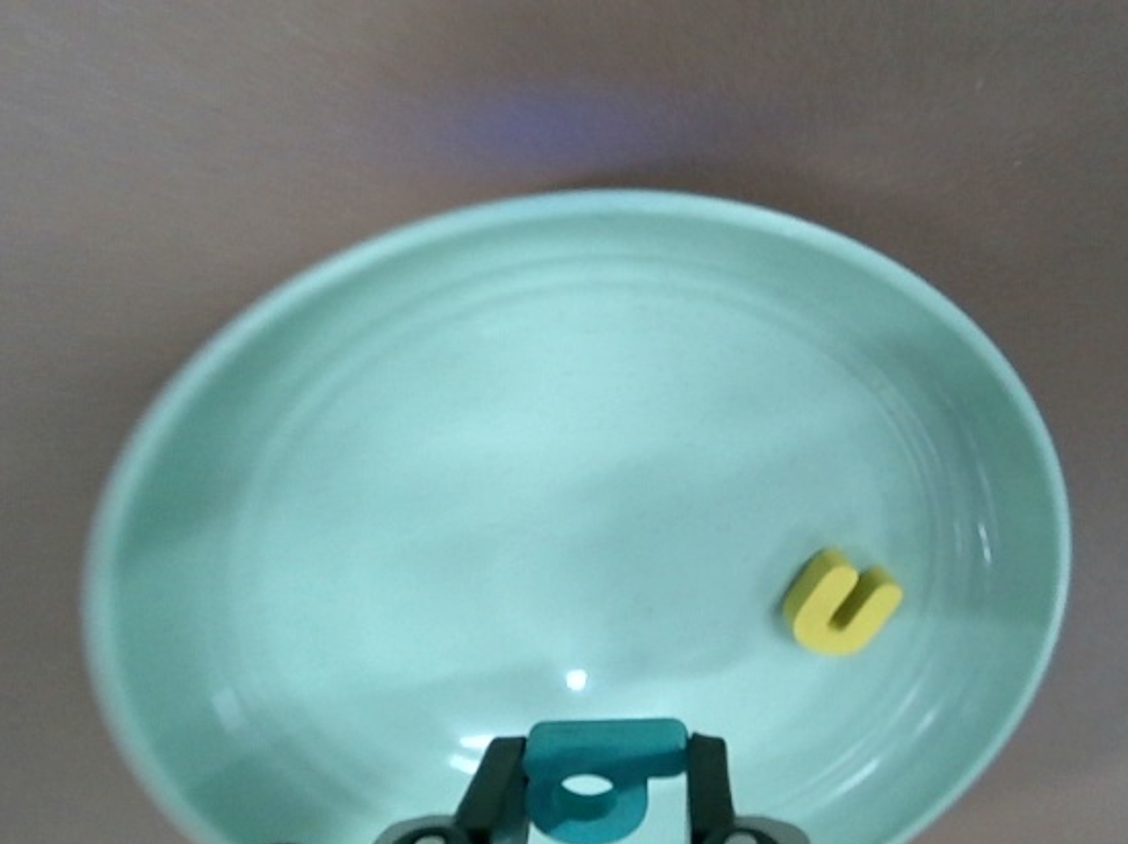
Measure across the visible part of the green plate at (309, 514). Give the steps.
Actual size ≈ 18.3 cm
Edges: (93, 530), (1069, 530)
Size in the image = 1069 − 93 = 976 px
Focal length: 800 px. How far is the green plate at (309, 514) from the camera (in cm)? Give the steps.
Depth = focal length × actual size ÷ size in the image = 800 × 18.3 ÷ 976 = 15.0 cm
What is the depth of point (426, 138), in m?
0.136
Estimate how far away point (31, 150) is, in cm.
12.9
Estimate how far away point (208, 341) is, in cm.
14.8
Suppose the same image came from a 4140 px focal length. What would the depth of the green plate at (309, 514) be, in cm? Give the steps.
Depth = focal length × actual size ÷ size in the image = 4140 × 18.3 ÷ 976 = 77.6 cm
